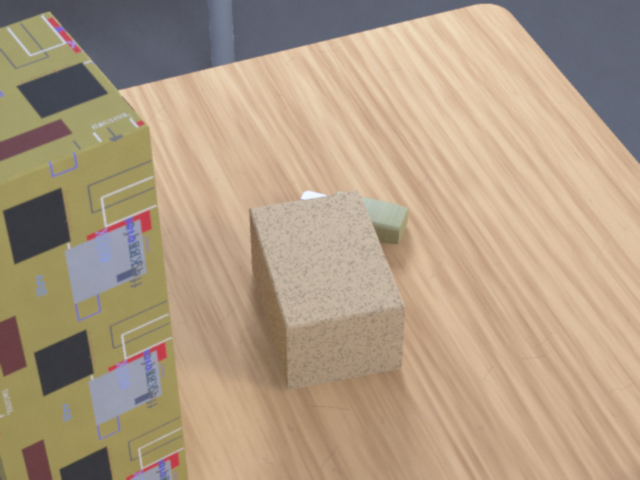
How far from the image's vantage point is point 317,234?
2.000ft

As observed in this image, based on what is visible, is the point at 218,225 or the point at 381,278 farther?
the point at 218,225

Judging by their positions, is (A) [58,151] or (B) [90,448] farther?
(B) [90,448]

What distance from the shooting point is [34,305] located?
0.444 metres

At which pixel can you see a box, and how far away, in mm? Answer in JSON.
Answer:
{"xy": [326, 289], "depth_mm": 586}

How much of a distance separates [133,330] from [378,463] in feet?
0.467

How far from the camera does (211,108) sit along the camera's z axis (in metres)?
0.736

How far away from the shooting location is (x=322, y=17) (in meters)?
1.903

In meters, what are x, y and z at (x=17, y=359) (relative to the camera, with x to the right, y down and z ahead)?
(-0.099, 0.039, 0.454)

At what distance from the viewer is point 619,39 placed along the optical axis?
6.125ft

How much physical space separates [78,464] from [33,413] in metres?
0.040

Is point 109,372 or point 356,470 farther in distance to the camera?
point 356,470

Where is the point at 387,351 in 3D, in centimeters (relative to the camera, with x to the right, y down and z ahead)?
(2.9, 4.8, 59.7)

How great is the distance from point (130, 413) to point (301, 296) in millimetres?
107

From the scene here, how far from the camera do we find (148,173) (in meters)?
0.436

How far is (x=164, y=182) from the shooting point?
0.695 m

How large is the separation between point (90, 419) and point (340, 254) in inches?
5.94

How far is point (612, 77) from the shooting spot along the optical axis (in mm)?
1808
